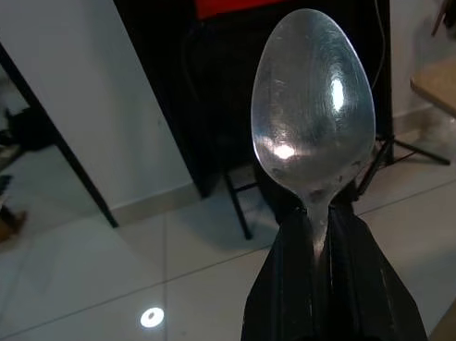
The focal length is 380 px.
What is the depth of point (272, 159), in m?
0.116
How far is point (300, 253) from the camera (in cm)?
8.1
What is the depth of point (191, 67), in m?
0.939
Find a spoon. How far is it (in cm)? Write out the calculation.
Location: (311, 103)
Opposite edges: (263, 167), (368, 161)
Size in pixels = √((368 − 263)² + (167 − 161)²) = 105 px
Actual size ≈ 3.3 cm
Distance = focal length × actual size ÷ size in pixels = 380 × 3.3 ÷ 105 = 11.9 cm
